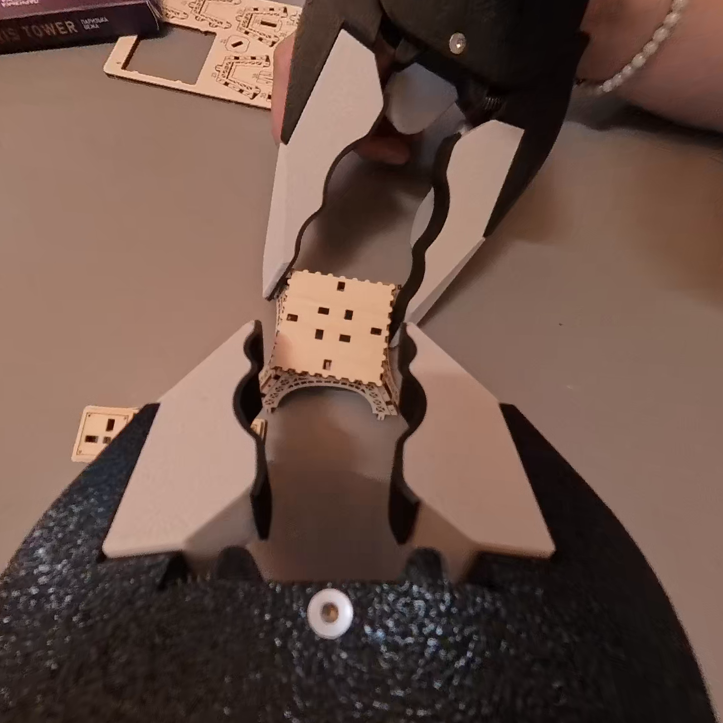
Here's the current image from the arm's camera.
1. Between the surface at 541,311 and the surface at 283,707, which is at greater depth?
surface at 541,311
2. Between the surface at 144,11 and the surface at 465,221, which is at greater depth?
surface at 144,11
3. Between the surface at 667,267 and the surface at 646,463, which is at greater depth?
surface at 667,267
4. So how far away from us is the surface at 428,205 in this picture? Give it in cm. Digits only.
19.3
